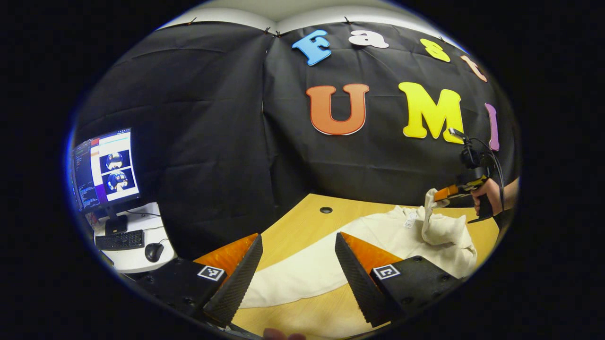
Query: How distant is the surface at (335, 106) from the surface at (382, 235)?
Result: Straight line: 63.5 cm.
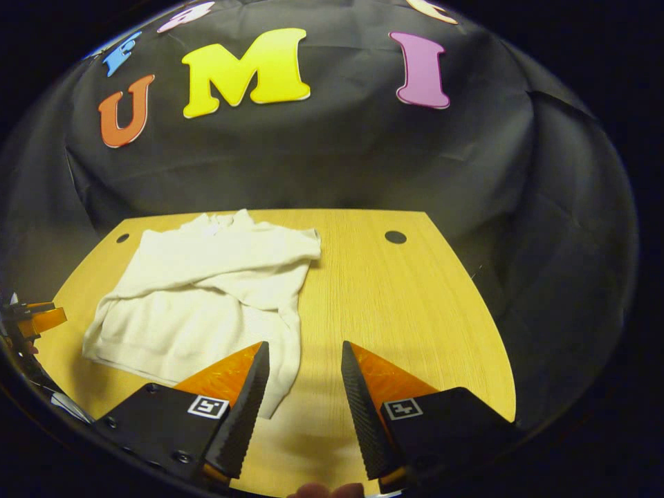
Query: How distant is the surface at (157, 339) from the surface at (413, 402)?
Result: Straight line: 35.8 cm.
